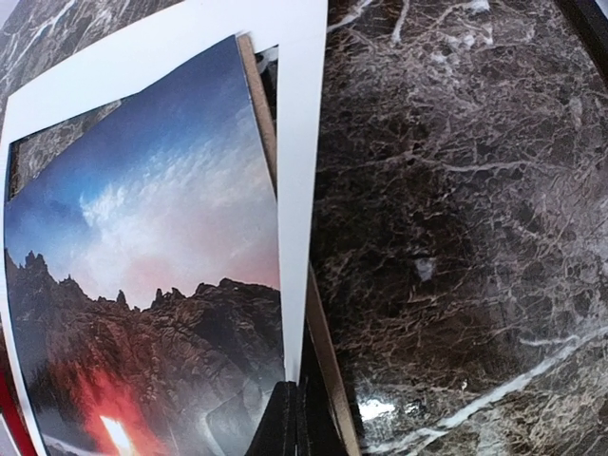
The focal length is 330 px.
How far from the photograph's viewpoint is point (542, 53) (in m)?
0.086

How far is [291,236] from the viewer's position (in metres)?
0.116

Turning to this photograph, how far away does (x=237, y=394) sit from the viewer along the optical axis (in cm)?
12.5

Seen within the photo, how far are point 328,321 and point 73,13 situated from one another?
28.2 cm

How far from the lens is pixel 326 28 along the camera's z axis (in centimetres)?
11.3

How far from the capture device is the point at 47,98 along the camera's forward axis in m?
0.173

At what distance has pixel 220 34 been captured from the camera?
0.125 meters

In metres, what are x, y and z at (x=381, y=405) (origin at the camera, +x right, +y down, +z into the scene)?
(0.033, 0.068, 0.110)

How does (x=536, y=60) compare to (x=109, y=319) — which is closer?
(x=536, y=60)

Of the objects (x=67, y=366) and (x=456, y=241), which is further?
(x=67, y=366)

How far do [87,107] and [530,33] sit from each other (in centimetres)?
22.6

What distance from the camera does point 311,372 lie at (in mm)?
116

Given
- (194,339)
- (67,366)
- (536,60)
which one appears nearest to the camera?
(536,60)

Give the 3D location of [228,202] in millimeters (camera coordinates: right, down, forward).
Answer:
(-26, -10, 124)

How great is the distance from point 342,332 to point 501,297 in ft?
0.193

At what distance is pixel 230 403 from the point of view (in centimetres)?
12.6

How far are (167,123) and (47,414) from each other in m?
0.263

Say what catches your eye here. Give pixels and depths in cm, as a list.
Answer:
- brown backing board (332, 380): 11.4 cm
